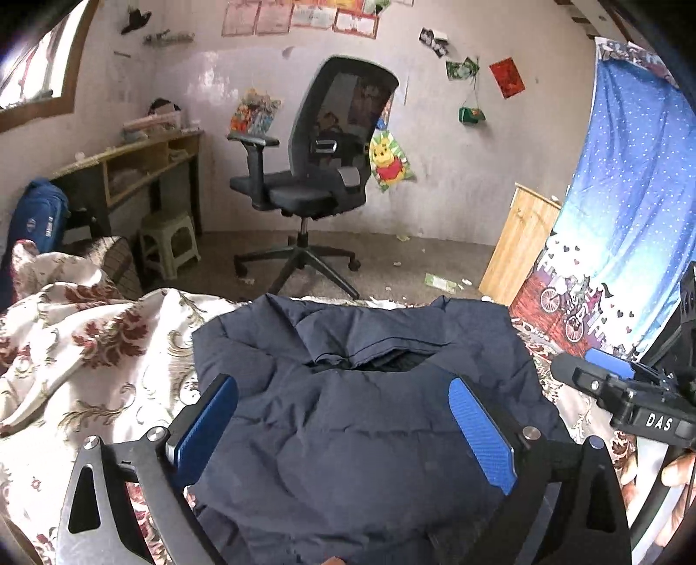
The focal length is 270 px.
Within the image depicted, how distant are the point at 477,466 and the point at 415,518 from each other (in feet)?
0.251

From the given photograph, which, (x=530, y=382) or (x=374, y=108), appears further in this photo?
(x=374, y=108)

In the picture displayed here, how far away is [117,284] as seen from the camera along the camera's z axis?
446 mm

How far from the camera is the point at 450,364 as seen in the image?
346 mm

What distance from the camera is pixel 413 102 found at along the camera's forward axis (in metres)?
1.384

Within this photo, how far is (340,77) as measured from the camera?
59.1 centimetres

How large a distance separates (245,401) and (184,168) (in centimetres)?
170.6

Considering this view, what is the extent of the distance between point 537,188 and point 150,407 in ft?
9.737

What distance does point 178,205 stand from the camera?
1460 millimetres

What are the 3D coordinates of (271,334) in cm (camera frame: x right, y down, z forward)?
(-9.6, 4.1, 34.6)

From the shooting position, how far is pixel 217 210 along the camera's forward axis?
5.204ft

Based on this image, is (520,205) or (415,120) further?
(415,120)

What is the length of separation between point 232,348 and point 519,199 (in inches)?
59.41

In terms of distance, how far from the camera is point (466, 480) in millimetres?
183

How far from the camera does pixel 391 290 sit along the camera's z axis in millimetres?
1383

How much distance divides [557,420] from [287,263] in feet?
3.616

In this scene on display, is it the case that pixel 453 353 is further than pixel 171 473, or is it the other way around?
pixel 453 353

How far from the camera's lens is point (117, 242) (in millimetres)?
455

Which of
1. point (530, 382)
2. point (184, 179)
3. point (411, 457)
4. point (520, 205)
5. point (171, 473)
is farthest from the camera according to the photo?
point (184, 179)

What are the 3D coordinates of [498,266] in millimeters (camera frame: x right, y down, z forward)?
(901, -214, 1368)

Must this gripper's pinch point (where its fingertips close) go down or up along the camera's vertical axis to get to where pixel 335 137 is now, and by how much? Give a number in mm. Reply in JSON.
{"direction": "up", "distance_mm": 602}

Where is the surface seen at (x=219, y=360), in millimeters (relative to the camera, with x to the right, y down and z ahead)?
(-155, 71, 301)

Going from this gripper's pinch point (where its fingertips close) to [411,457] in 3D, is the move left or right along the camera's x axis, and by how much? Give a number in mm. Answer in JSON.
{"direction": "right", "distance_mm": 60}

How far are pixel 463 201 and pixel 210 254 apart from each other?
75.27 inches

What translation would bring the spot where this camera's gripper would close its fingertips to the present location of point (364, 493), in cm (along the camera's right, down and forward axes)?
(1.7, 12.4, 5.2)

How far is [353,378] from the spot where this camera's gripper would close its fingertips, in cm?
16.9

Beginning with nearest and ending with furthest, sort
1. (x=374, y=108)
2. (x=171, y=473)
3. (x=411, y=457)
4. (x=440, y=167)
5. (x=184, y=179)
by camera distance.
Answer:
(x=171, y=473) → (x=411, y=457) → (x=374, y=108) → (x=184, y=179) → (x=440, y=167)
